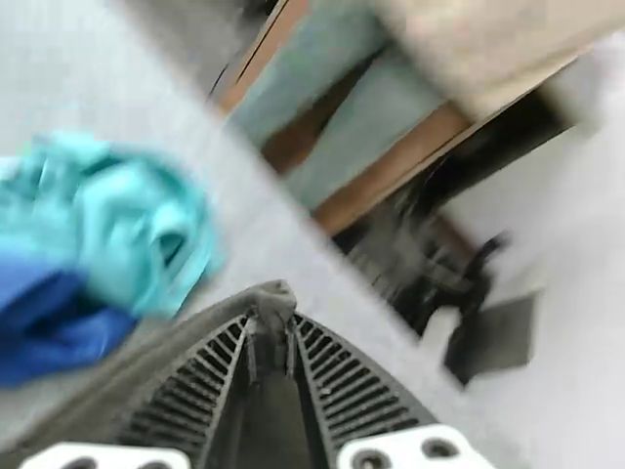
[INFO] sensor-to-pixel (240, 51) distance: 1703 mm.
[INFO] distant one of pixel (458, 312), pixel (325, 414): Pixel (458, 312).
[INFO] depth reading for pixel (257, 188): 490 mm.
[INFO] viewer distance to pixel (354, 362): 98 mm.
